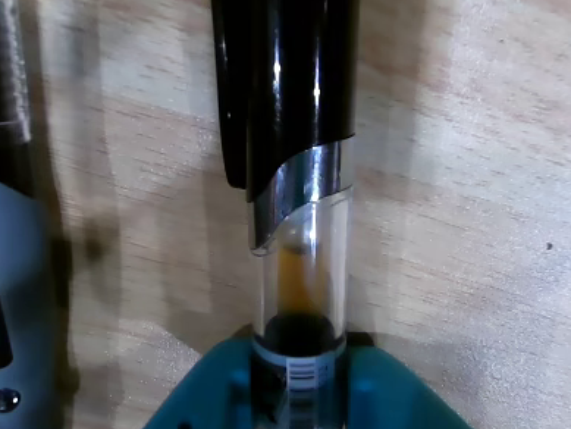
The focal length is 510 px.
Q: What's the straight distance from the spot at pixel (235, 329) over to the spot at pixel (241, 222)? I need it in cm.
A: Estimated: 3.0 cm.
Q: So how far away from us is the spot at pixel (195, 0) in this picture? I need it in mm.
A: Close to 100 mm.
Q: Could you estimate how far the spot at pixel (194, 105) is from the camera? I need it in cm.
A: Estimated at 10.8 cm.
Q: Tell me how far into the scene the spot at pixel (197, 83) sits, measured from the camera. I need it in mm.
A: Roughly 106 mm.
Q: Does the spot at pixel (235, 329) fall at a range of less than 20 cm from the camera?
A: Yes
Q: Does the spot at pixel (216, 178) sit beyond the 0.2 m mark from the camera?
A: No
